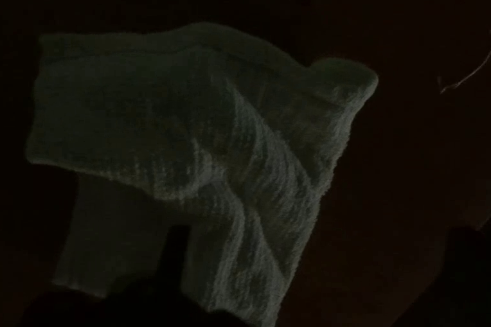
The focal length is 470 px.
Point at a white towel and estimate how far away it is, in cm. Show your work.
Position in the image: (195, 124)
Endpoints: (30, 131), (321, 197)
Size in the image = √((321 − 30)² + (197 − 131)²) = 298 px
True size ≈ 17.7 cm
Distance from the camera = focal length × true size ÷ size in the image = 470 × 17.7 ÷ 298 = 27.9 cm
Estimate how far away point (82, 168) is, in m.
0.247
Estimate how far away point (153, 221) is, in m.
0.284
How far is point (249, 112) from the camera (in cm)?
26.5
